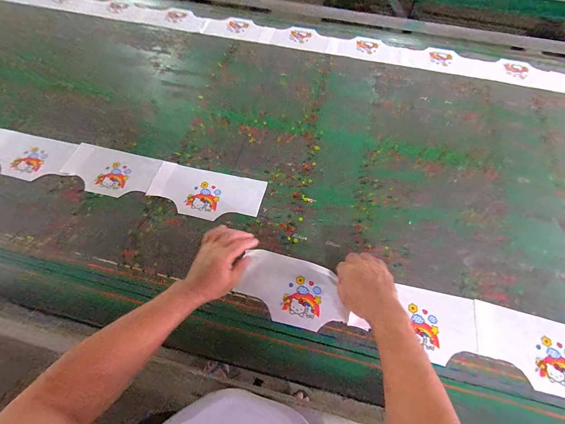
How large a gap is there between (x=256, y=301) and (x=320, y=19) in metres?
1.07

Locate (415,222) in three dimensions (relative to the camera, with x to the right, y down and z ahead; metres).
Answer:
(0.319, 0.024, 0.644)

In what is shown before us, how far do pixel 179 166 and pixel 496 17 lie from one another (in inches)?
67.23

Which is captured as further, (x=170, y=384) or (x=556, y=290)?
(x=556, y=290)

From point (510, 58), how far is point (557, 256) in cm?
75.3

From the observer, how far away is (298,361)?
1.727ft

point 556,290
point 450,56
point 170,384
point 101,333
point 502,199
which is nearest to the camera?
point 101,333

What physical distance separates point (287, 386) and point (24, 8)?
1.52m

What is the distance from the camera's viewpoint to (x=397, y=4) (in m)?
1.36

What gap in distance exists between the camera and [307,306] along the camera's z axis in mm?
550

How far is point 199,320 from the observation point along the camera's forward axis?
0.53 m

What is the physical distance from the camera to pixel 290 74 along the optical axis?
2.815 ft

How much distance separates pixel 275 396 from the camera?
0.51 metres

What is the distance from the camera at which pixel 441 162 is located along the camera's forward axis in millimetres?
719

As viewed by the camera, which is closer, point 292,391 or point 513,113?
point 292,391

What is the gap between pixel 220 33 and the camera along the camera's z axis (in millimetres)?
986

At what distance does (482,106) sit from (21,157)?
4.332ft

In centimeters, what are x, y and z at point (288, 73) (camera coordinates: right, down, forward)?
(1.8, -44.3, 85.8)

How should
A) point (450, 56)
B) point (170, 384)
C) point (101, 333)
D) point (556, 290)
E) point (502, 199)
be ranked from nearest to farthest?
point (101, 333)
point (170, 384)
point (556, 290)
point (502, 199)
point (450, 56)

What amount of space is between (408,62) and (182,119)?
0.78m

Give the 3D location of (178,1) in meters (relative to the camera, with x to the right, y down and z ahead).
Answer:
(-0.423, -0.857, 1.090)

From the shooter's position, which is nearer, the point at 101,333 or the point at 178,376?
the point at 101,333

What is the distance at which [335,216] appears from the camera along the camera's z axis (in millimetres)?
650
